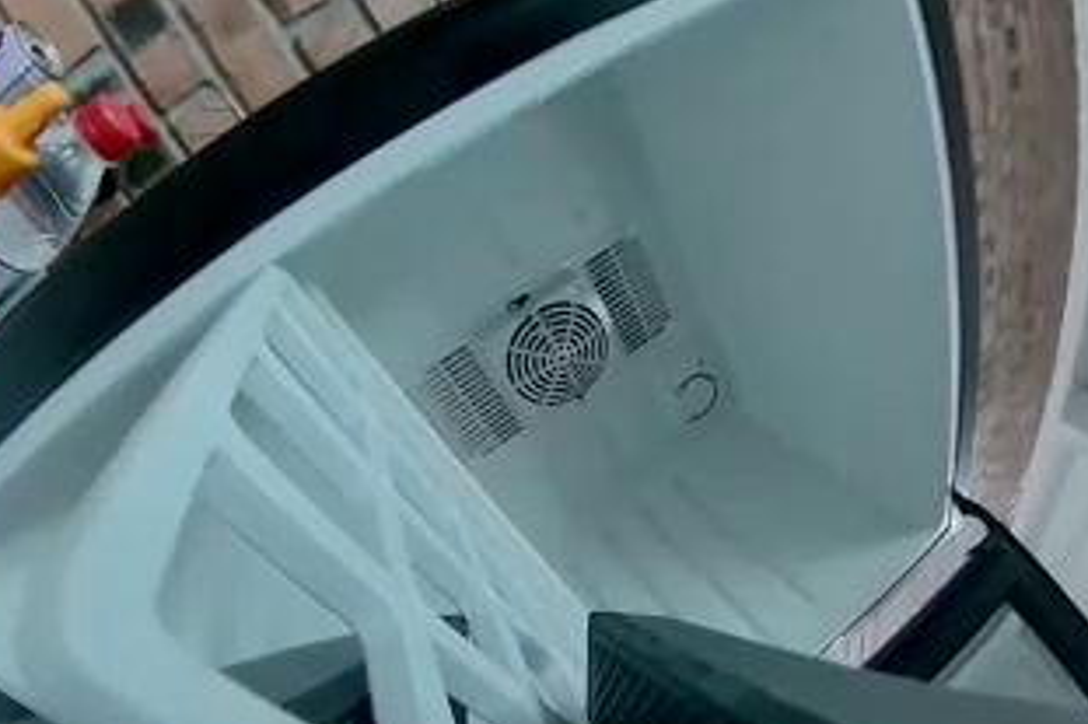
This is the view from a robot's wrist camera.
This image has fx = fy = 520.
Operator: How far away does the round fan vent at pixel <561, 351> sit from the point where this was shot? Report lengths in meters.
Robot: 0.381 m
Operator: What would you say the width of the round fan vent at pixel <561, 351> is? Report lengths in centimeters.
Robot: 7.8 cm
